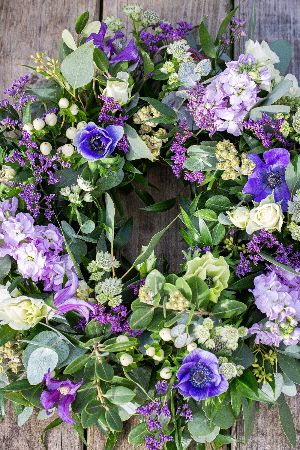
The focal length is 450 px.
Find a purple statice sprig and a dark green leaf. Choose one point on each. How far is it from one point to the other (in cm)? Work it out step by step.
Purple statice sprig: pixel (182, 155), depth: about 49.0 cm
Dark green leaf: pixel (160, 205), depth: about 52.1 cm
Difference across the image: about 5.8 cm
Depth difference = 52.1 - 49.0 = 3.1 cm
Total distance = sqrt(difference across the image^2 + depth difference^2) = sqrt(5.8^2 + 3.1^2) = 6.6 cm
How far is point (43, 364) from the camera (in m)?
0.450
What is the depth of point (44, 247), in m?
0.472
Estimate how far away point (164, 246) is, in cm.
58.0
